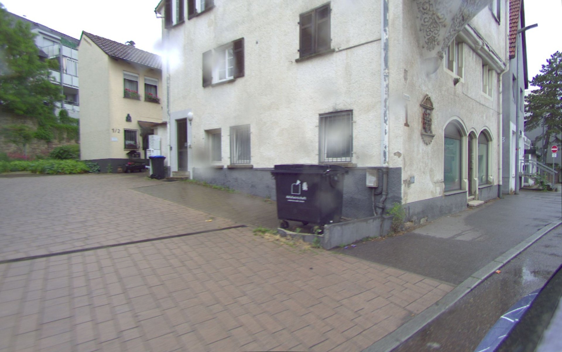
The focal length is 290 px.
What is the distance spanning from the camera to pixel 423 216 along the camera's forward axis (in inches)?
280

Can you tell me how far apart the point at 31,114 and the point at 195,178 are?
2382cm

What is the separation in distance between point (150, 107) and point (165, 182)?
9128mm

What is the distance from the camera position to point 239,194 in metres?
9.06

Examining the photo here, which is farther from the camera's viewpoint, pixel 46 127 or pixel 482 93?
pixel 46 127

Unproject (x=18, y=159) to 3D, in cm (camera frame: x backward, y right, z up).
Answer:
(-1983, -1764, 87)

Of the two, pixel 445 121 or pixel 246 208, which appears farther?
pixel 445 121

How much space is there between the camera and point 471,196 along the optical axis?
10074 mm

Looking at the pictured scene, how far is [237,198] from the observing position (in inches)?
338

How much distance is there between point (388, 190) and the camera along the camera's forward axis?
6.52m

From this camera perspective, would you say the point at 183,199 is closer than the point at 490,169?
Yes

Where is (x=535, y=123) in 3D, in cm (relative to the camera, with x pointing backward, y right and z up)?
(-4207, 3740, 682)

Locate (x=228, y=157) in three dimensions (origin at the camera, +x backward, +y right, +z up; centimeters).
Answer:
(-992, -167, 48)

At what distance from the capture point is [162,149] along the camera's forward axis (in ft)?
40.7

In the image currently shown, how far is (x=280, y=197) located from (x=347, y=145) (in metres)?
2.76

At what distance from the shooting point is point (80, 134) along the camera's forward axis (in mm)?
18591

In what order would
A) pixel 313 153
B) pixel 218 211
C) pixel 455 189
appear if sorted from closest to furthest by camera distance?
pixel 218 211, pixel 313 153, pixel 455 189

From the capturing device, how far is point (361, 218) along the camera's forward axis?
6890 mm

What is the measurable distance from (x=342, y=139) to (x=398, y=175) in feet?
5.48

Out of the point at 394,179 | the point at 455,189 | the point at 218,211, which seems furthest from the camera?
the point at 455,189

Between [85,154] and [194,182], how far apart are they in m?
11.8

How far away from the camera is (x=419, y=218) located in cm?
701

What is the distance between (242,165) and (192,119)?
3.23 m
